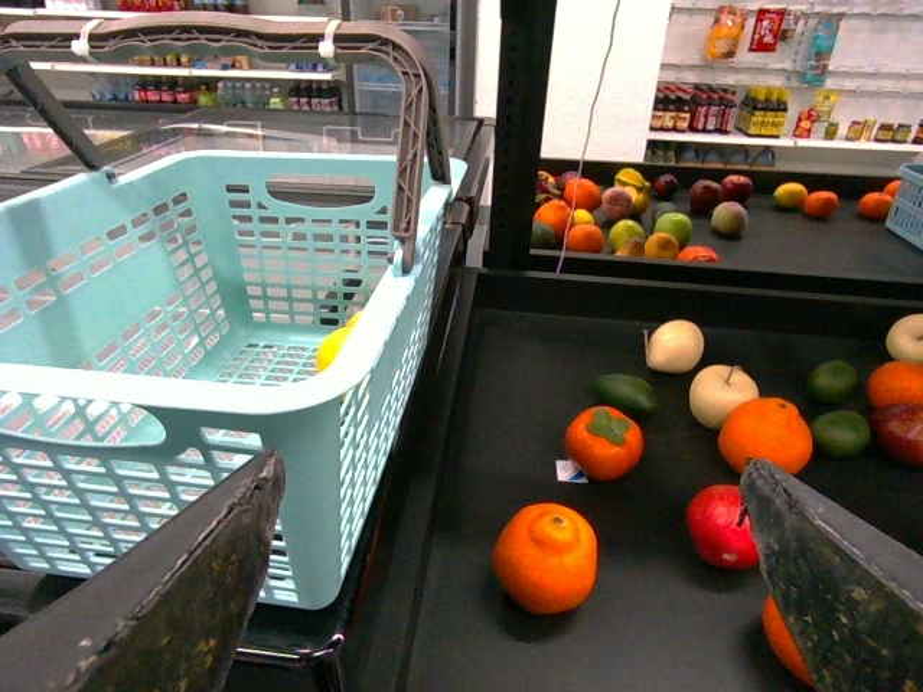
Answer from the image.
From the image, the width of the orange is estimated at 9.2 cm.
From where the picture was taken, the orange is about 48.2 cm away.
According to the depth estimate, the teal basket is 57.3 cm from the camera.
